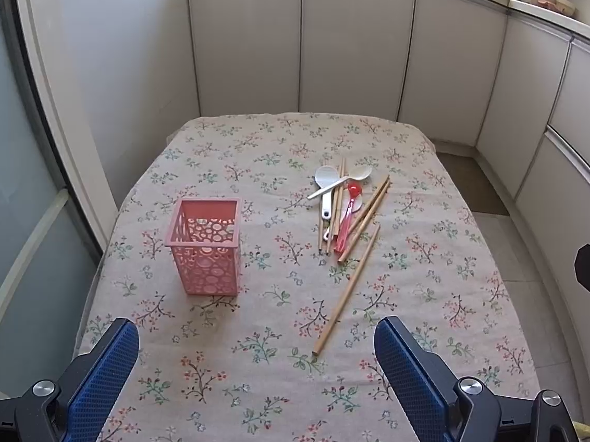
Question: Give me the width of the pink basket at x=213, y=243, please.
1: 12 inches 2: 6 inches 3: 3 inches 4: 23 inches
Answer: 3: 3 inches

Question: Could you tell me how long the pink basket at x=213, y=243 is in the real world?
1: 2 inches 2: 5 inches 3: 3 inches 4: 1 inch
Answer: 2: 5 inches

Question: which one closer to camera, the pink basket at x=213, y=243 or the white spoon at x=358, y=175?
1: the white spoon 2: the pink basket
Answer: 2: the pink basket

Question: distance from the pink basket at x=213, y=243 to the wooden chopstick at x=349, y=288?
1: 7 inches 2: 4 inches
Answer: 1: 7 inches

